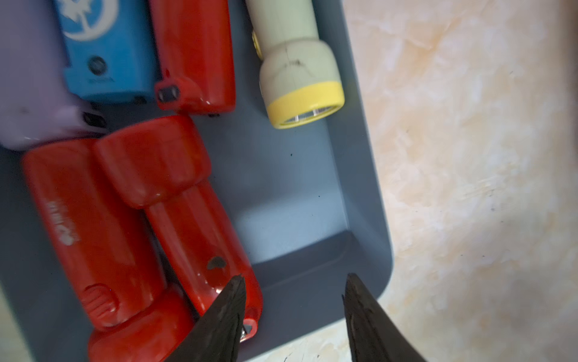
Input: what is distance between the spot at pixel <84, 300> and the spot at pixel <112, 19>
Report lengths in cm. A rough figure will do. Digits only.
Output: 12
Input: If I'm looking through this camera, how far away is the spot at pixel <502, 273>, in cm? A rough figure will do. Digits only.
Output: 18
Input: Give me the depth of the spot at pixel <476, 31>. Report lengths in cm. A rough figure will do. Digits only.
Output: 16
Input: Guess how far the spot at pixel <84, 300> is from the lens. Report lengths in cm. A rough figure will do. Digits only.
Output: 9
Input: Please tell me the depth of the spot at pixel <159, 285> as seen from the camera. Report lengths in cm. A rough figure will do. Digits only.
Output: 11
Input: Which is nearer to us in this shot, the spot at pixel <519, 145> or the spot at pixel <167, 305>?
Output: spot at pixel <167, 305>
